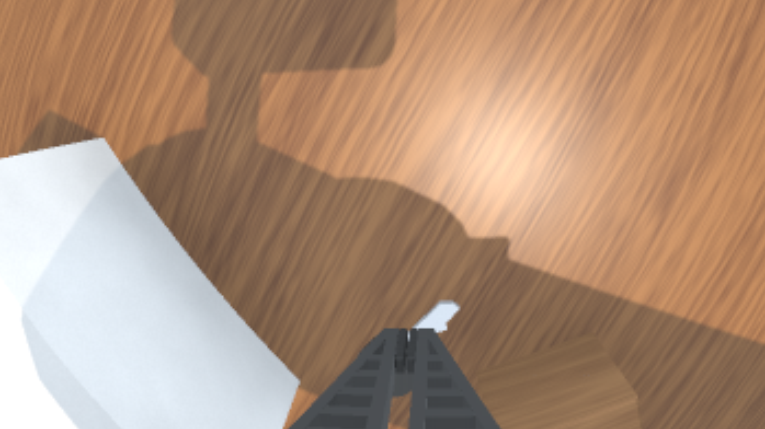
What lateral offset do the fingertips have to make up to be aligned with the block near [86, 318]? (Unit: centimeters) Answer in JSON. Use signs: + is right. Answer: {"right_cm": -7.6}
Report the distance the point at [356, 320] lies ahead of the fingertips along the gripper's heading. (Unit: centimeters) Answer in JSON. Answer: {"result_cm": 2.0}
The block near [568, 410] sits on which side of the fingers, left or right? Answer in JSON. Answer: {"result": "right"}
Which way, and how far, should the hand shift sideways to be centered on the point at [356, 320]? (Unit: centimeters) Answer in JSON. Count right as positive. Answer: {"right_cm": -1.9}
